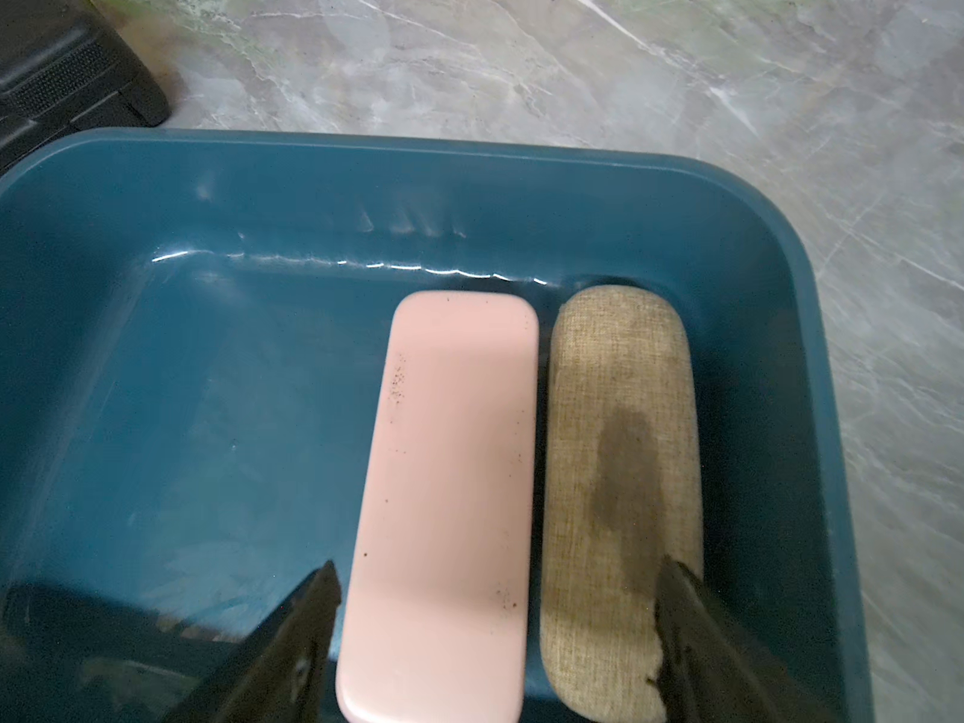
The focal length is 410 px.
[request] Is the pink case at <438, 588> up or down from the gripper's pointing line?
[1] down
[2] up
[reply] 1
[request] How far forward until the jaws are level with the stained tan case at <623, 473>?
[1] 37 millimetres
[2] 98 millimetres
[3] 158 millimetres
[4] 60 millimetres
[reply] 4
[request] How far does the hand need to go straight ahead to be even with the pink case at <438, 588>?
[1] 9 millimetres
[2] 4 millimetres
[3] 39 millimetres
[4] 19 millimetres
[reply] 3
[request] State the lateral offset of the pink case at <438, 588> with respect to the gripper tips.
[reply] left 19 millimetres
